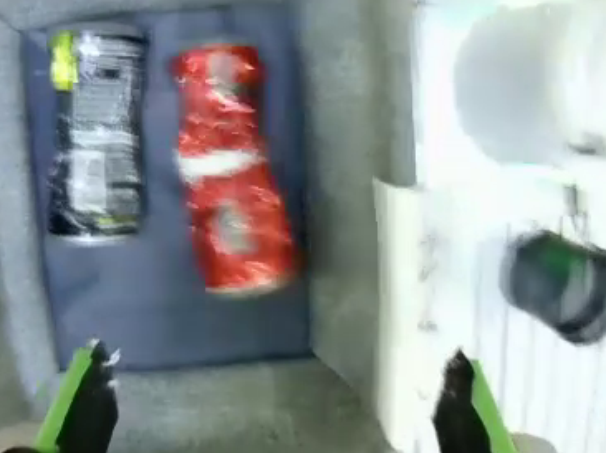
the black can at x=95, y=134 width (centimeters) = 4.2
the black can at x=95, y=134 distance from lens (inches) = 11.7
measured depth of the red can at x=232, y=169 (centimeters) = 30.1
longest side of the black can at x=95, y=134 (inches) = 4.1
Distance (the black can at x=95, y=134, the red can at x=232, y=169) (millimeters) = 72
